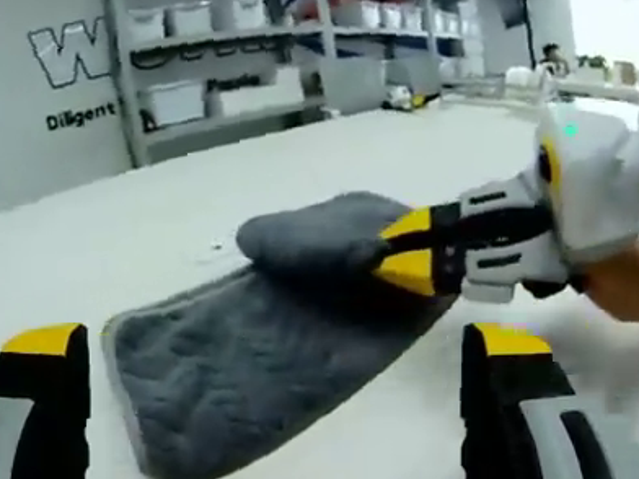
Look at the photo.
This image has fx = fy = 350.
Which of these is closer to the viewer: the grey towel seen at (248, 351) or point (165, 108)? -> the grey towel seen at (248, 351)
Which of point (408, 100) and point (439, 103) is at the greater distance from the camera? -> point (439, 103)
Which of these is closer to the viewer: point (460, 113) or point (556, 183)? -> point (556, 183)
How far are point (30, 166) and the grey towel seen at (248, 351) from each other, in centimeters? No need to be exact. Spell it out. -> two hundred fifty centimetres
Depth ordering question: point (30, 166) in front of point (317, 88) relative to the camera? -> yes
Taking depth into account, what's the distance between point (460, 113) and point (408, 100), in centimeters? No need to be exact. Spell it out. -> twenty-one centimetres
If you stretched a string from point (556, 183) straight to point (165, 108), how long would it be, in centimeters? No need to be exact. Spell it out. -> two hundred twenty-five centimetres
